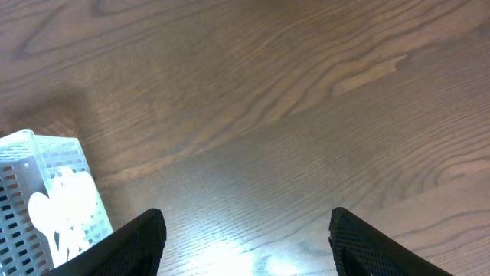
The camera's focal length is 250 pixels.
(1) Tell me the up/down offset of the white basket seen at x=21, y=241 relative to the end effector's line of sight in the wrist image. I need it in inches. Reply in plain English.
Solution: Nudge it 8.2 inches down.
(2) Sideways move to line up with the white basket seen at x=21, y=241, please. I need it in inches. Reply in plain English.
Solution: Approximately 12.4 inches to the left.
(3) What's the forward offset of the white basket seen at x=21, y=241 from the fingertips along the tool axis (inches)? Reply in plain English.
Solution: It's 7.1 inches.
